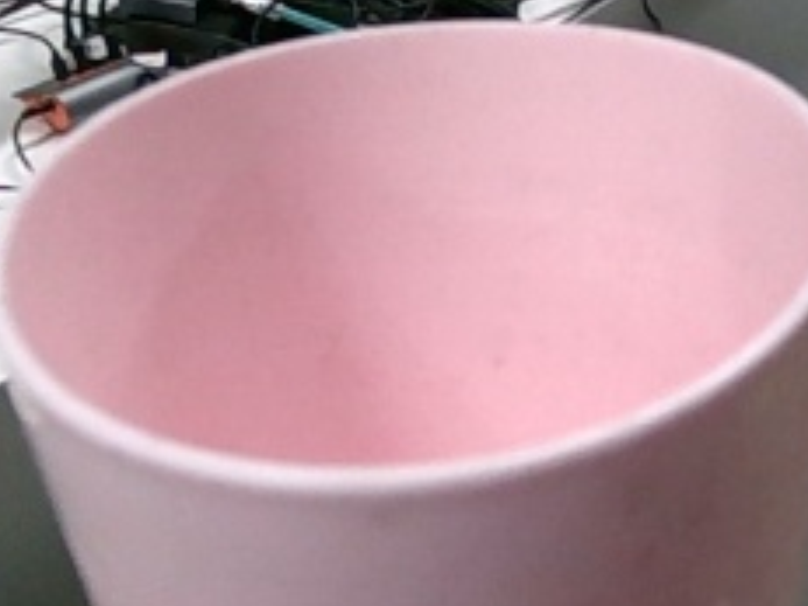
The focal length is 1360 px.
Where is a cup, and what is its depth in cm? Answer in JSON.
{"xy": [442, 499], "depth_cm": 8.0}
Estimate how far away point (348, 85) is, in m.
0.138
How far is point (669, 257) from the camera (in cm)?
14.1
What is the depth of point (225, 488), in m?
0.081
